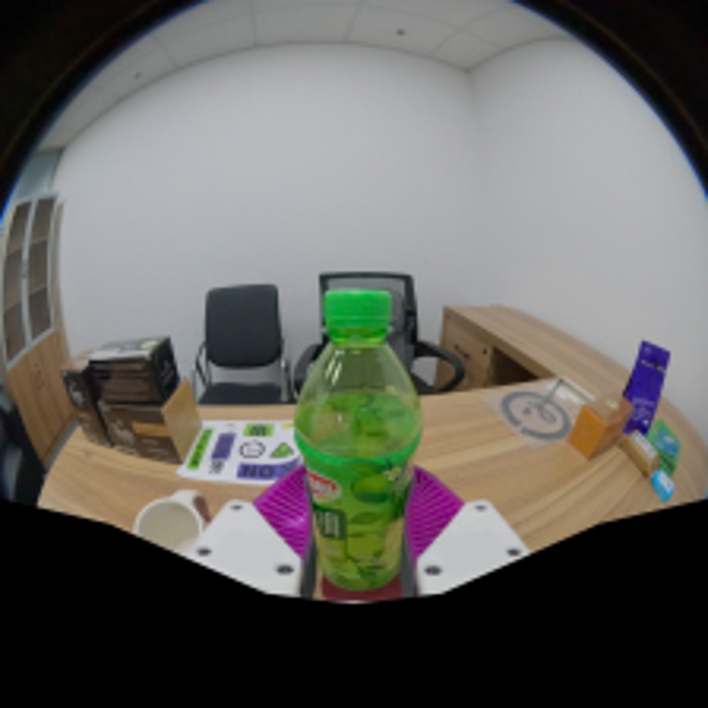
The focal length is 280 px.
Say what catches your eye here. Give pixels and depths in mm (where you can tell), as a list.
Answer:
- wooden table (507, 475): 309 mm
- white cup (165, 523): 170 mm
- blue carton (646, 393)
- green plastic bottle (358, 444): 91 mm
- dark box (128, 387): 264 mm

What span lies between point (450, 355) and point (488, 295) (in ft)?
2.647

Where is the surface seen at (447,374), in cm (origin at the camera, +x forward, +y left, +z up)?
(133.9, -46.1, -11.1)

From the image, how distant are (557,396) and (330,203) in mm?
1372

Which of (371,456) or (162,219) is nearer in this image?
(371,456)

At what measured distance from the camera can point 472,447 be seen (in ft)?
1.225

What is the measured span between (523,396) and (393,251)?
1.205 m

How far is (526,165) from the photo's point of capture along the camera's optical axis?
39.01 inches

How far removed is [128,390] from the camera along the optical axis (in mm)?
265

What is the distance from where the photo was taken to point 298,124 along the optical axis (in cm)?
111.6

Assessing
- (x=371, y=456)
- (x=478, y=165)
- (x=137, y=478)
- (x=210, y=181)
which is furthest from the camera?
(x=478, y=165)

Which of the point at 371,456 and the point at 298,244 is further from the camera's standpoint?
the point at 298,244

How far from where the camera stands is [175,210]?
1.165 m

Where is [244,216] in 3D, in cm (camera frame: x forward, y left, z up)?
(127.9, 60.0, 73.6)

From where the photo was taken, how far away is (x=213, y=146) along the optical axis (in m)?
1.065

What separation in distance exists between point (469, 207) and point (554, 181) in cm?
66.3

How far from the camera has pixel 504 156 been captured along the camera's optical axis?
1.135m

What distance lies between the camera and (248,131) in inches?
42.21
